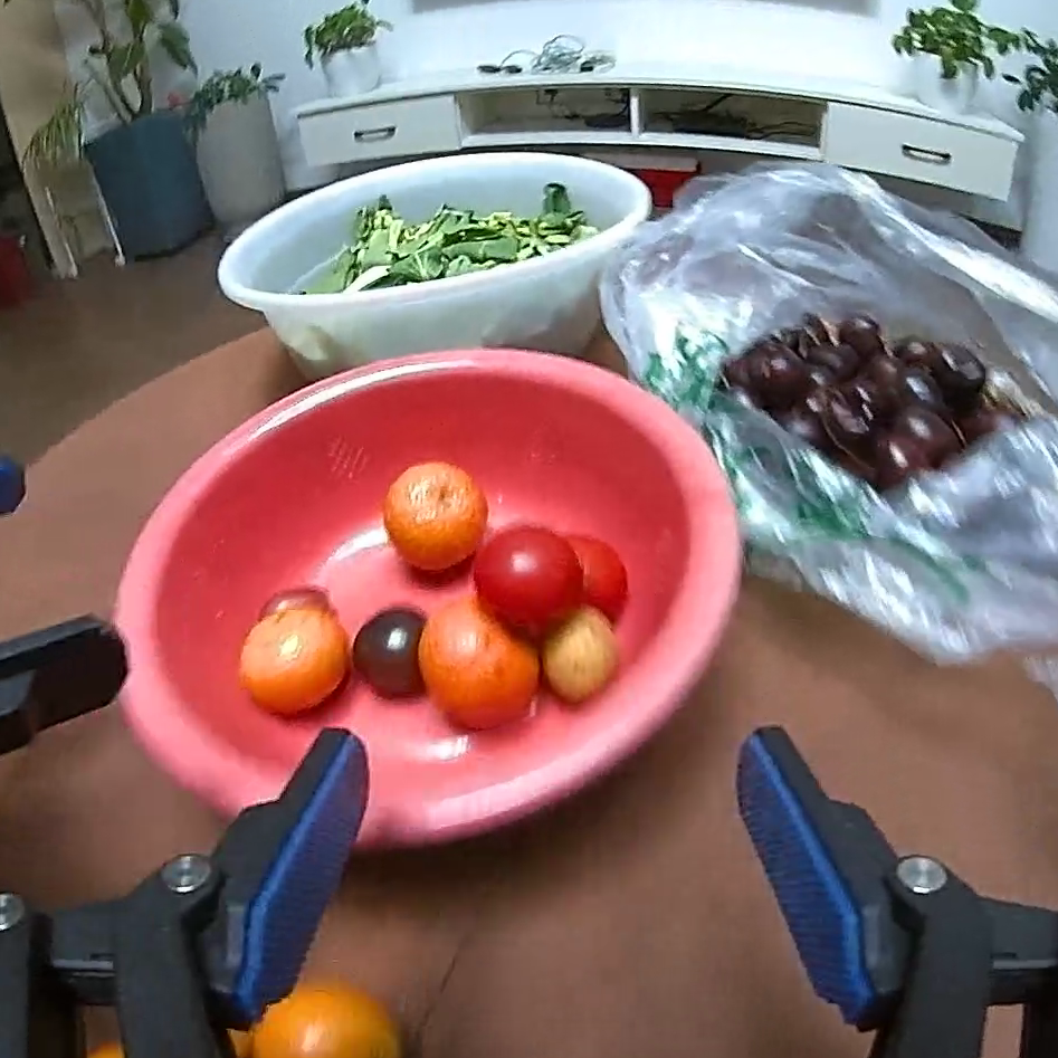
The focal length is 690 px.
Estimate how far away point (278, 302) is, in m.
0.26
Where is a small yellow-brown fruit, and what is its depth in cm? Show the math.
Pixel: (580, 654)
Endpoints: (547, 686), (612, 631)
Size in pixels = sqrt((612 - 547)^2 + (686 - 631)^2) = 85 px
True size: about 2.6 cm
Distance from the camera = focal length * true size / size in pixels = 690 * 2.6 / 85 = 21.1 cm
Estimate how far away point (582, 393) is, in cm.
24.5
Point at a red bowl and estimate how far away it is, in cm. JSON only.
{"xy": [279, 480], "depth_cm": 25.2}
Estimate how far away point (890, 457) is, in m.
0.23
